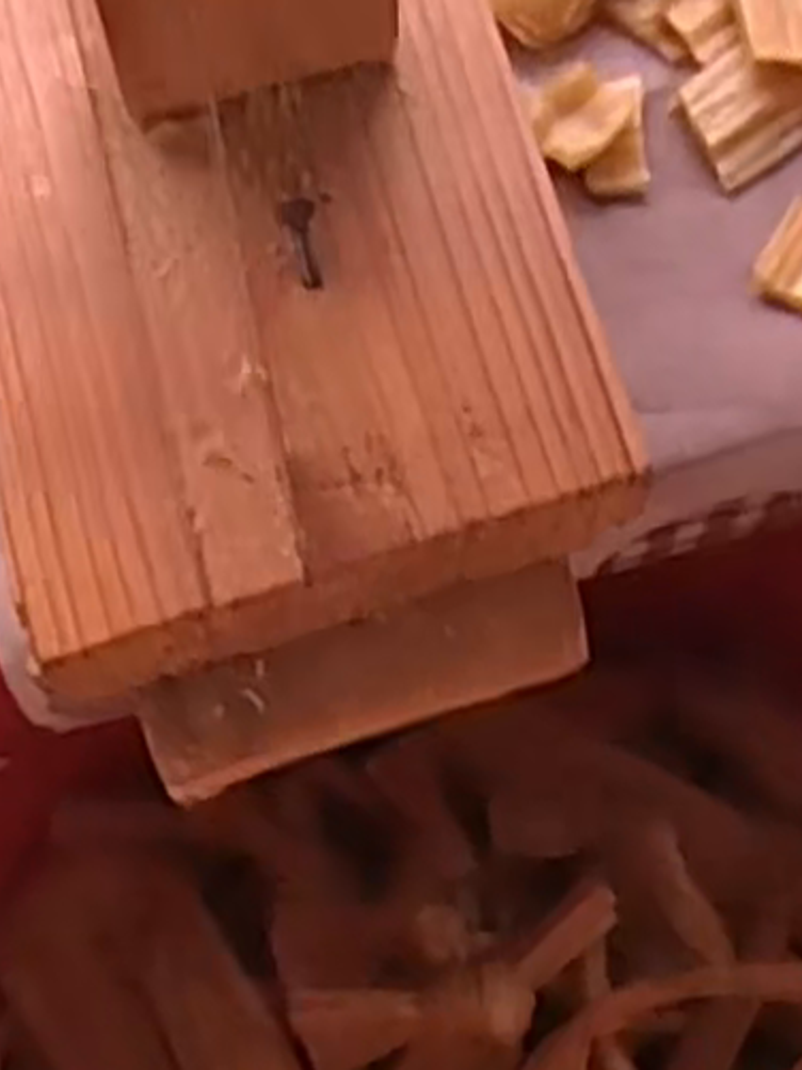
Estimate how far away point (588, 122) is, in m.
0.280
